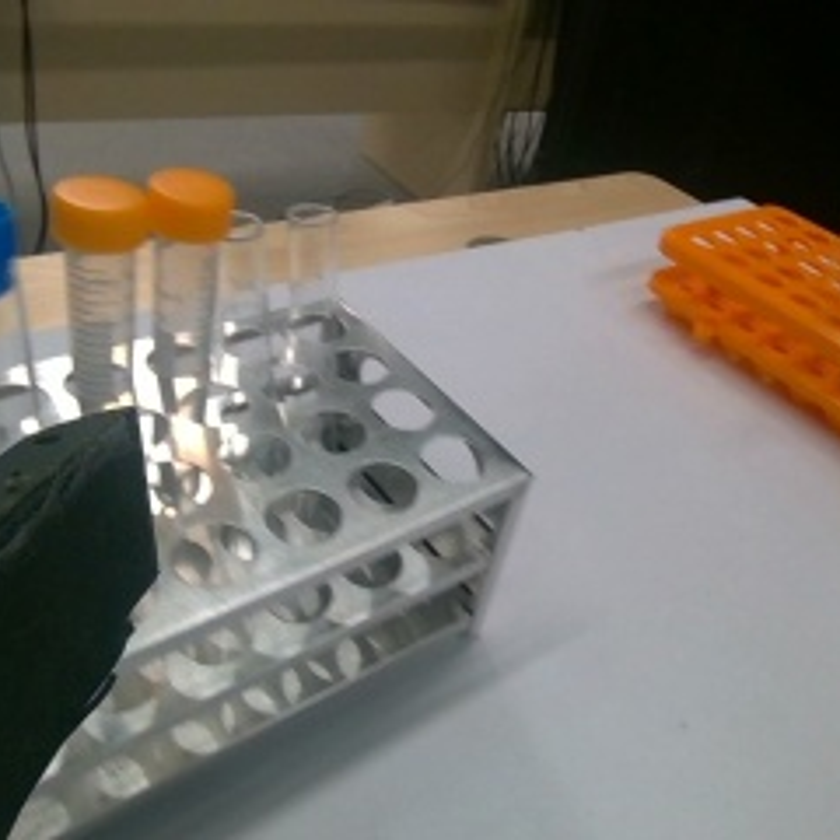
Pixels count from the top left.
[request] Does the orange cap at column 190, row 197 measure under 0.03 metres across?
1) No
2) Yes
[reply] 2
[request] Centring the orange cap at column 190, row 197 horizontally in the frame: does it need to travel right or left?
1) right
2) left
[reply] 1
